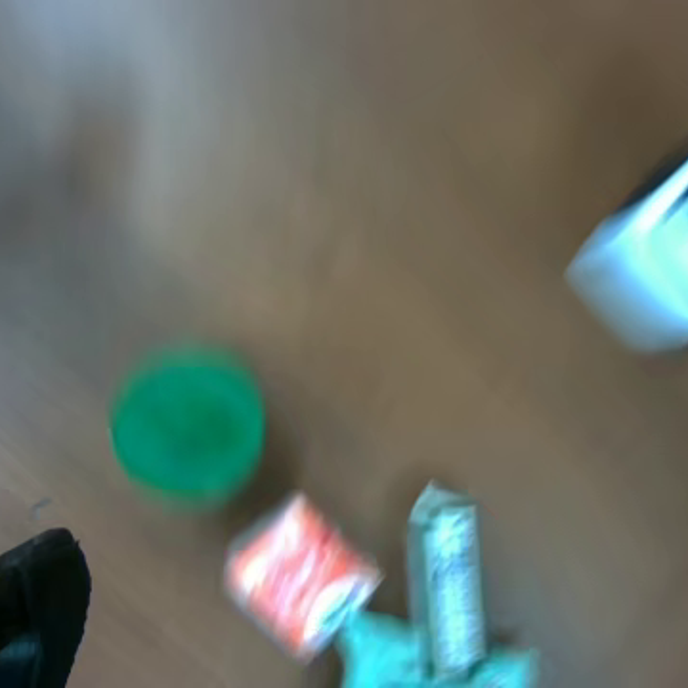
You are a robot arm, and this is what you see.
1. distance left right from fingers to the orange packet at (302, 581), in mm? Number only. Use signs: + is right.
-59
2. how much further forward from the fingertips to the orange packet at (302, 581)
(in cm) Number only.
17.8
